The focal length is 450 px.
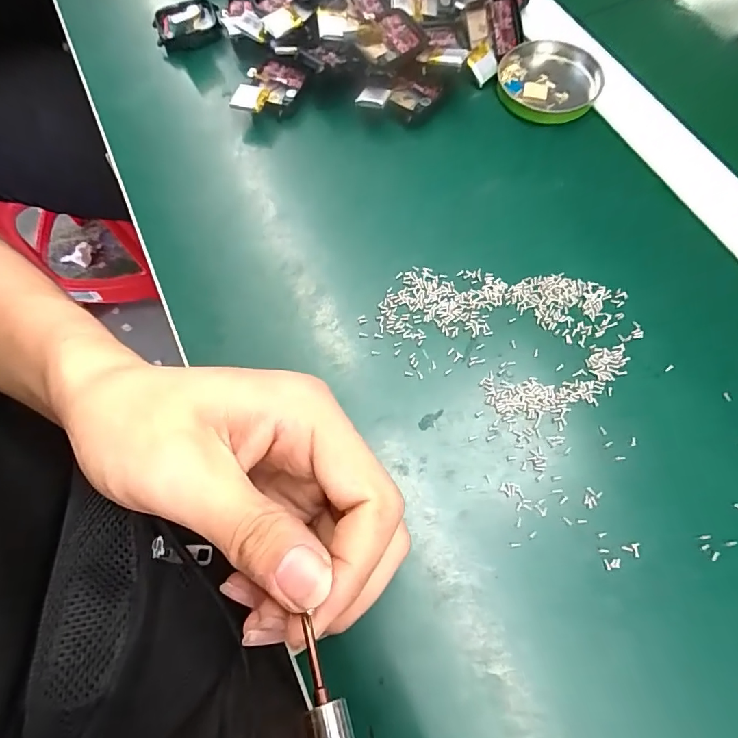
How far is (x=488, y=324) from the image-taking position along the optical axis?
0.240 meters

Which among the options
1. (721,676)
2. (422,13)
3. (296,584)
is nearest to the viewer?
(296,584)

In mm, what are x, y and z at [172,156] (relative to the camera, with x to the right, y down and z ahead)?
(-139, -150, 317)

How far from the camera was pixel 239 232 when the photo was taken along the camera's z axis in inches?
14.41

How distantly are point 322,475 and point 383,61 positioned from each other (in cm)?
26.5

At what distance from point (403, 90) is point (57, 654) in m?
0.388

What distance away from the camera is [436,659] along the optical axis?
0.187 m

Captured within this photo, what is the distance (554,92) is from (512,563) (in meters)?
0.293

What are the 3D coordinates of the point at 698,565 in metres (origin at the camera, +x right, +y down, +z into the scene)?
(0.143, 0.085, 0.195)

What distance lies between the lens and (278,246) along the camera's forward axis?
0.376 metres

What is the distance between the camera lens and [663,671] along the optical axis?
182mm

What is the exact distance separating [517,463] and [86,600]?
0.244 meters

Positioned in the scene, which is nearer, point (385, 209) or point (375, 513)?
point (375, 513)

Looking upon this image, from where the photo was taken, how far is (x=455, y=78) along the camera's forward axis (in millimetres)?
296

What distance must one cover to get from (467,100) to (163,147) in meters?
0.214

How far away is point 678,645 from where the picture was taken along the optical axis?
185 millimetres

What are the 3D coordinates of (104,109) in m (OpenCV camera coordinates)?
(-0.182, -0.178, 0.308)

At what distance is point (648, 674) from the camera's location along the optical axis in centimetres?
18.2

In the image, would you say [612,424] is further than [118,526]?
No

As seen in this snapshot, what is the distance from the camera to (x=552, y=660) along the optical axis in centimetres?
18.5

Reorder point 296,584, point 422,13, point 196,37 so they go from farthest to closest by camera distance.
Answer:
1. point 196,37
2. point 422,13
3. point 296,584

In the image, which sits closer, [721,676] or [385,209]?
[721,676]

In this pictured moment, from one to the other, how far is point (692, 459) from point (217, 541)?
0.213 meters
